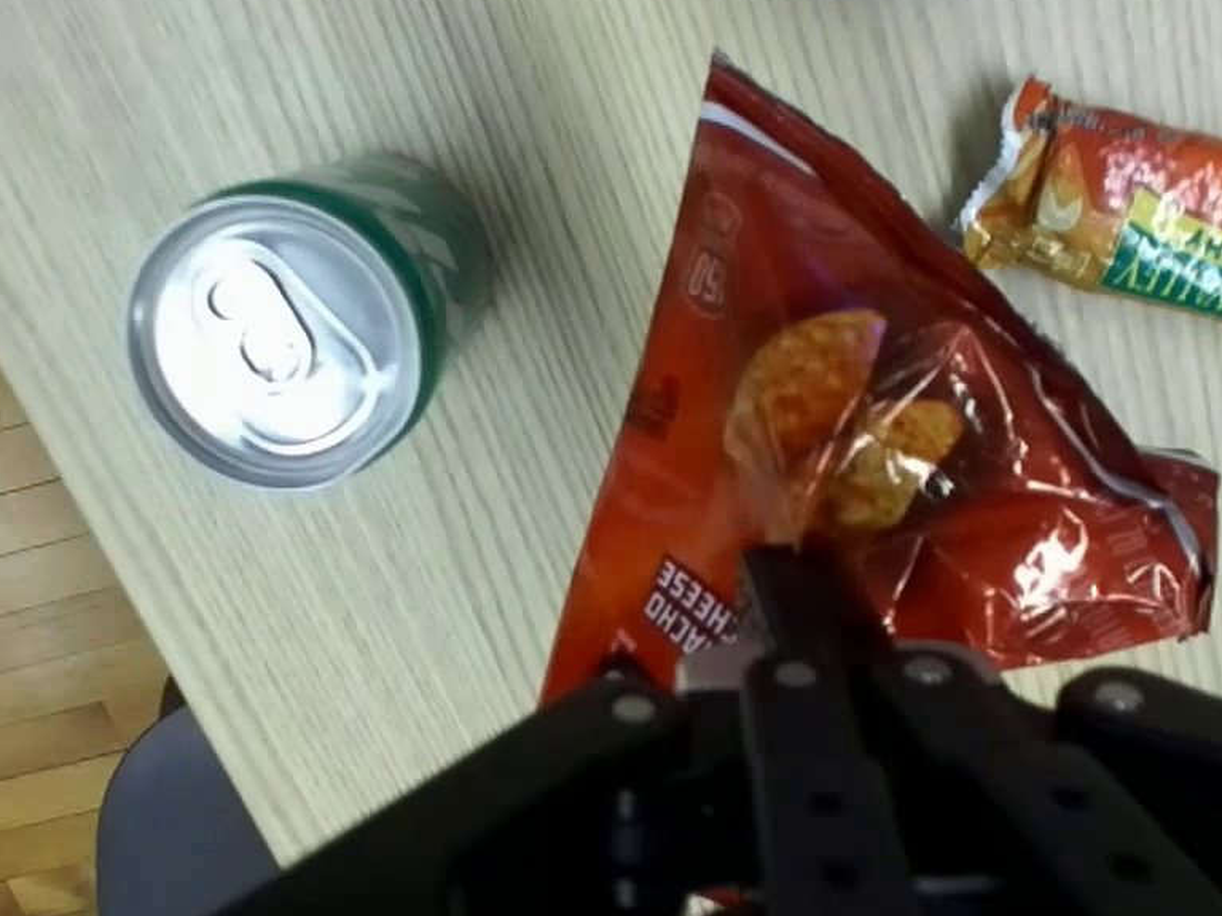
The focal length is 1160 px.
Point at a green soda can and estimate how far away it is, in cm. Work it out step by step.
Location: (308, 298)
Edges: (205, 203), (418, 416)
Apparent size = √((418 − 205)² + (416 − 203)²) = 301 px
Real size ≈ 5.2 cm
Depth = focal length × real size ÷ apparent size = 1160 × 5.2 ÷ 301 = 20.0 cm
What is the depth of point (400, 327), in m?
0.208
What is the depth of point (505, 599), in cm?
34.1
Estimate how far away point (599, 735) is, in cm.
11.6
